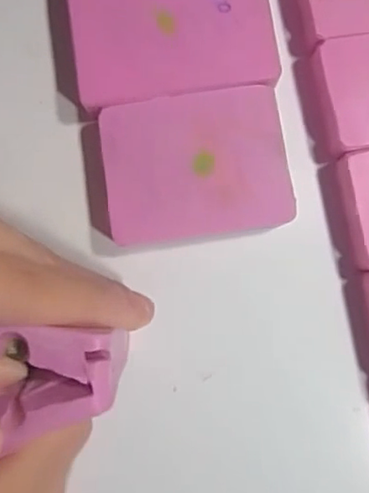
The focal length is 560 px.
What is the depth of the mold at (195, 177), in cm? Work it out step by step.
Edge pixels: (103, 183), (287, 157)
Actual span ≈ 7.2 cm
Span in pixels = sqrt((287 - 103)^2 + (183 - 157)^2) = 186 px
Distance from the camera = focal length * actual span / span in pixels = 560 * 7.2 / 186 = 21.7 cm
